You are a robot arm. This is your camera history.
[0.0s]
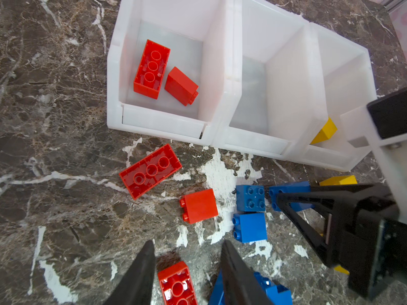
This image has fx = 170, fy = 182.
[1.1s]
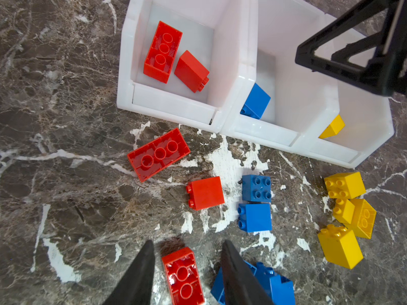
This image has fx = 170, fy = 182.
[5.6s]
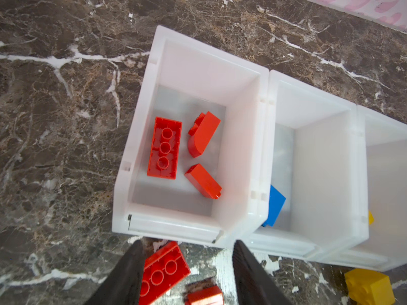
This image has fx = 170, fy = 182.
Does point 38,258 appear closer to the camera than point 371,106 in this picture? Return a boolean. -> True
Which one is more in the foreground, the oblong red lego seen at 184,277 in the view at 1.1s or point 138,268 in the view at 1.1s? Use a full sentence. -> When the oblong red lego seen at 184,277 in the view at 1.1s and point 138,268 in the view at 1.1s are compared by distance to the camera, the closer is point 138,268 in the view at 1.1s.
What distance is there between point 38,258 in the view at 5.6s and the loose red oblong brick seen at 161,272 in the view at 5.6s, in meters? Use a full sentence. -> In the real scene, point 38,258 in the view at 5.6s and the loose red oblong brick seen at 161,272 in the view at 5.6s are separated by 0.123 m, point to point.
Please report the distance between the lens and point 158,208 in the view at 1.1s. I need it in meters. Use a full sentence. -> The distance from the camera to point 158,208 in the view at 1.1s comes out to 0.197 m.
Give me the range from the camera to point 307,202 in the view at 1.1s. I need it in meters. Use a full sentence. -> Seen from the camera, point 307,202 in the view at 1.1s lies at a depth of 0.289 m.
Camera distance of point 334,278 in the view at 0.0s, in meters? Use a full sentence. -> The camera depth at point 334,278 in the view at 0.0s is 0.282 m.
